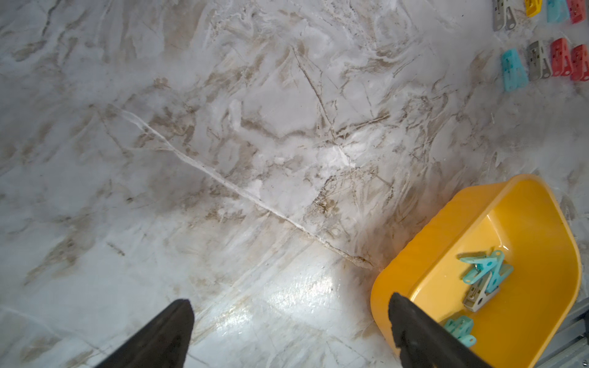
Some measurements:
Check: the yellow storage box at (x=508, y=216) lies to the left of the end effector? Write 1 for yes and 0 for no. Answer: 0
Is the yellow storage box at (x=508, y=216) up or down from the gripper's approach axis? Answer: down
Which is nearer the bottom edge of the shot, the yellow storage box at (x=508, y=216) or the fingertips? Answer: the fingertips
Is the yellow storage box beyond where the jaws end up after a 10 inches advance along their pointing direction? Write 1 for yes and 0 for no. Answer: 0
